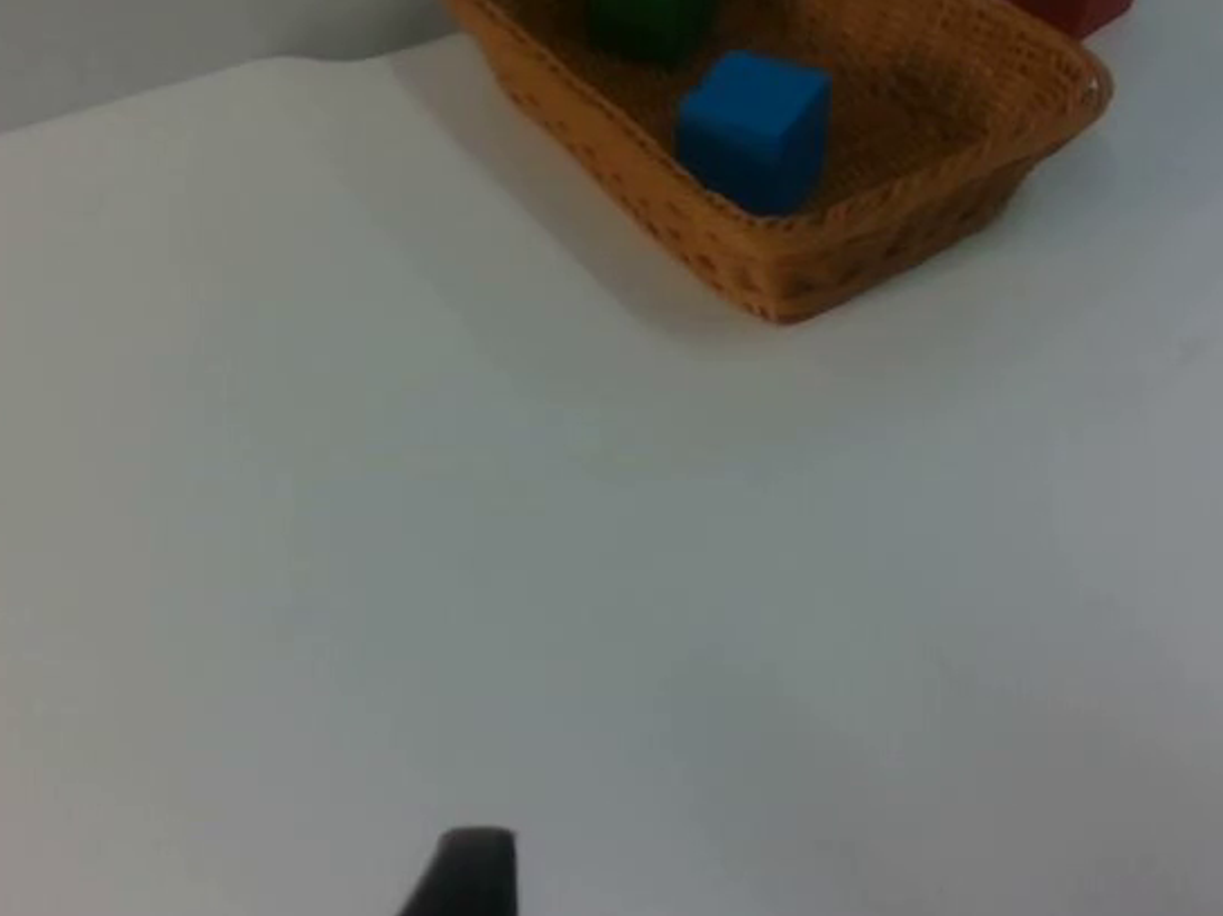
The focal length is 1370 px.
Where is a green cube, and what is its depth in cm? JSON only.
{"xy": [651, 21], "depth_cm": 67.2}
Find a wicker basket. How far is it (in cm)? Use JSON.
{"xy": [961, 90], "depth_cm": 63.0}
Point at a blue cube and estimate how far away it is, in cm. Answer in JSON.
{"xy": [752, 129], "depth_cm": 56.8}
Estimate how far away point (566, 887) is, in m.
0.423
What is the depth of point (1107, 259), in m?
0.602
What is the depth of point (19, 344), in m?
0.596
